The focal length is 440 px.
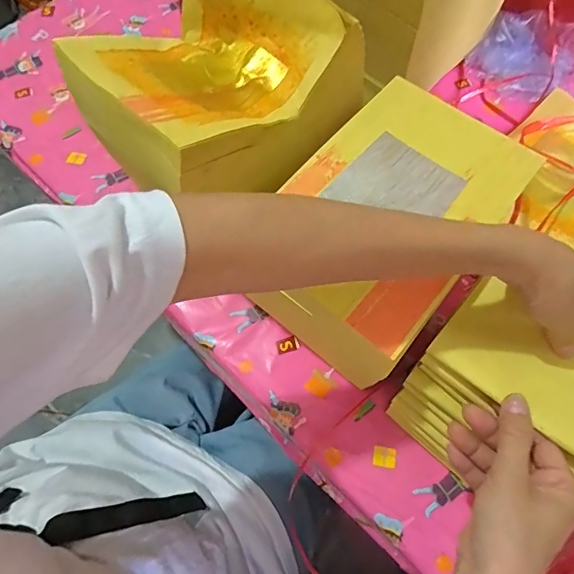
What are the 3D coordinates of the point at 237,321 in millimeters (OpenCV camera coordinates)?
(-52, 36, 473)

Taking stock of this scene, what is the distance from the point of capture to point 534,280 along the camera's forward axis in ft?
0.93

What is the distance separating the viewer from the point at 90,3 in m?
0.66

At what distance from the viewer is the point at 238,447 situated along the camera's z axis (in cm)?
59.4

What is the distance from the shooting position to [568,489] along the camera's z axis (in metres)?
0.29

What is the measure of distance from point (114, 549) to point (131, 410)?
0.25 m

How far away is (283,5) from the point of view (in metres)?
0.39

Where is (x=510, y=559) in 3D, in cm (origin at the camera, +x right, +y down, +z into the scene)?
(12.9, 15.7, 25.4)

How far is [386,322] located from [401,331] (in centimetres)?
1.3

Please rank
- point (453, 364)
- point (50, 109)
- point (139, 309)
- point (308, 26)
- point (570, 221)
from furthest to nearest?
point (50, 109) > point (570, 221) > point (308, 26) > point (453, 364) > point (139, 309)

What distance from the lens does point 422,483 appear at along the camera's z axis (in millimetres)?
406

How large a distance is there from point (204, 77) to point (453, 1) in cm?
27.9

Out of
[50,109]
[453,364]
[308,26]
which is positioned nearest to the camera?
[453,364]

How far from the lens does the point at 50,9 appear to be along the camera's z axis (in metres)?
0.64

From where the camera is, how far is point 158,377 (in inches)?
25.87

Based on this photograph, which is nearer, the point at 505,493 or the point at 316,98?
the point at 505,493

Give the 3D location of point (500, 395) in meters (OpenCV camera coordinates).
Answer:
(0.156, 0.079, 0.319)

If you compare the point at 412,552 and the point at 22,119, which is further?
the point at 22,119

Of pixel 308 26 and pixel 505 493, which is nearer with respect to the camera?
pixel 505 493

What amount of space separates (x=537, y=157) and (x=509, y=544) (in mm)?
299

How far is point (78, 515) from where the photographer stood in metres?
0.41

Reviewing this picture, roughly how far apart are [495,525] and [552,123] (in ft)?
1.58
